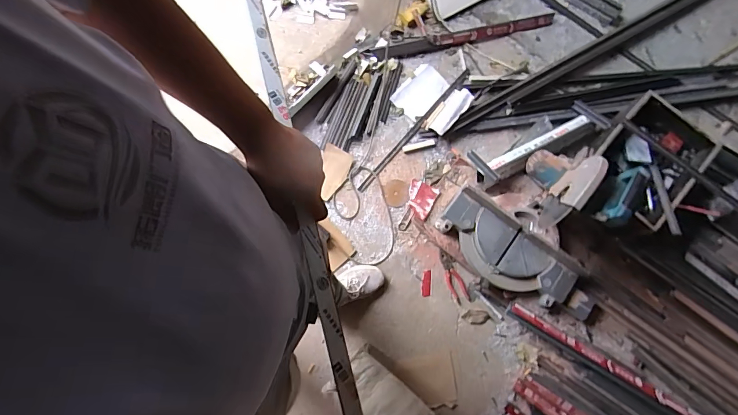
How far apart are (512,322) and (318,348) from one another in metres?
0.677

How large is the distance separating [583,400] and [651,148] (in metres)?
0.878

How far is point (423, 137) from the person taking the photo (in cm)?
151.4

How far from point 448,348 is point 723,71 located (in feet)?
5.021

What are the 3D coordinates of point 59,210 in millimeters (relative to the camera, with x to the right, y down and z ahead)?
(-125, 1, 158)

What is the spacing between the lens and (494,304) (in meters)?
1.408

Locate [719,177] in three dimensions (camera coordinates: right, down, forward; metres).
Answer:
(1.275, -0.113, 1.441)

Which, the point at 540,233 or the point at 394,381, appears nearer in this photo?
the point at 394,381

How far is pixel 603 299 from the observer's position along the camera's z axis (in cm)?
135.8

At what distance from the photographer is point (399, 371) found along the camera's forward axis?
134.7 cm

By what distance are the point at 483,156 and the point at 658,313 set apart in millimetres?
783

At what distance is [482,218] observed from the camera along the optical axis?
1.364 meters

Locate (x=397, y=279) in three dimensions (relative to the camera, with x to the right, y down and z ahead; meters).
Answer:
(0.100, 0.251, 1.416)

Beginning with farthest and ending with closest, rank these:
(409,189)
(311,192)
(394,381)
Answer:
(409,189) > (394,381) > (311,192)

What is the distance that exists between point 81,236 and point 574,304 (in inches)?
56.85

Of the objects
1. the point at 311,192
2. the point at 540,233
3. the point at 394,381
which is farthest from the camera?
the point at 540,233

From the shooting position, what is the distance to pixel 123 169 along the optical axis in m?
0.184

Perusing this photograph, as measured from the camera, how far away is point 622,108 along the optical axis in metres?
1.514

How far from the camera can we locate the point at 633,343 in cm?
134.2

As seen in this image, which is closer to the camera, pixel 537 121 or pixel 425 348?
pixel 425 348

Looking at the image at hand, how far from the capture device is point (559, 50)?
5.238 ft

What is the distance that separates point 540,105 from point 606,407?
3.482 feet

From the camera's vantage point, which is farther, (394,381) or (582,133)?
(582,133)
